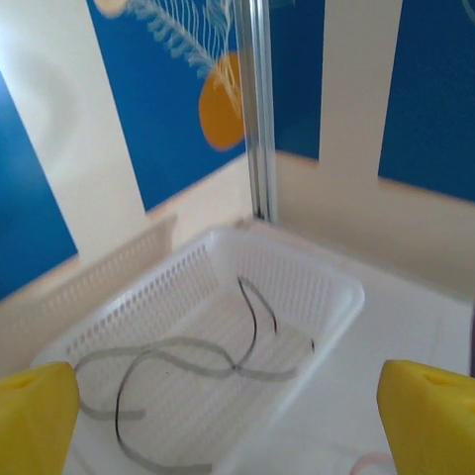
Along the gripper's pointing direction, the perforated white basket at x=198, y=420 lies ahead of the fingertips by 0.259 m.
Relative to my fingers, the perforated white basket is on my left.
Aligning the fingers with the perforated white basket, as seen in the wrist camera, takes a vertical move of 0.333 m down.
